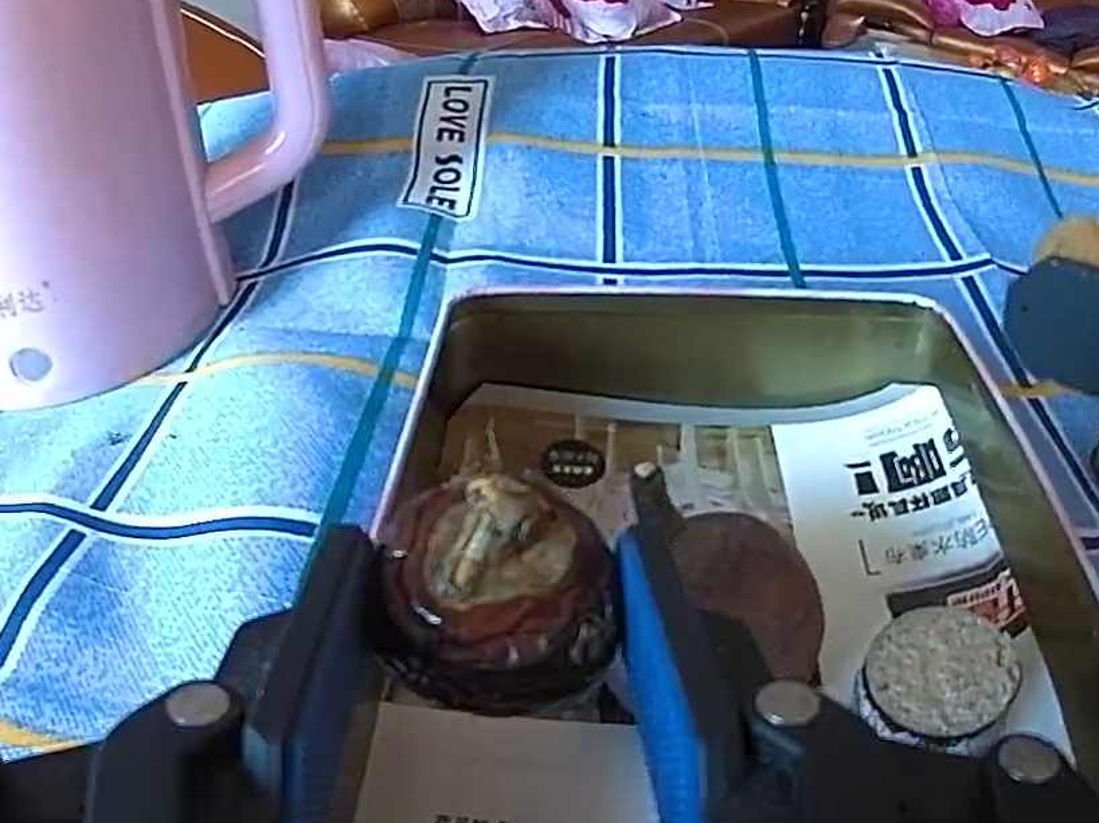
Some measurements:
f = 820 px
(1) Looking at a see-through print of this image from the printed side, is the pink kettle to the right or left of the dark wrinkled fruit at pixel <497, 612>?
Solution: left
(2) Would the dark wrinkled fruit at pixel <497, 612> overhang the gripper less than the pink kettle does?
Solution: yes
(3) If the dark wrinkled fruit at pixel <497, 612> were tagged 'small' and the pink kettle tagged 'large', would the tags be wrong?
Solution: no
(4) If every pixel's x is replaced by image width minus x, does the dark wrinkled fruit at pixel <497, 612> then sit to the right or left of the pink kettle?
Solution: left
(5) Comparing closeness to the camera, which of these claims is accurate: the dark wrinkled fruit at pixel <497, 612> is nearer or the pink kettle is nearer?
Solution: the dark wrinkled fruit is nearer
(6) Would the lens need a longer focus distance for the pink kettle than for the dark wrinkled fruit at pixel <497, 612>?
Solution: yes
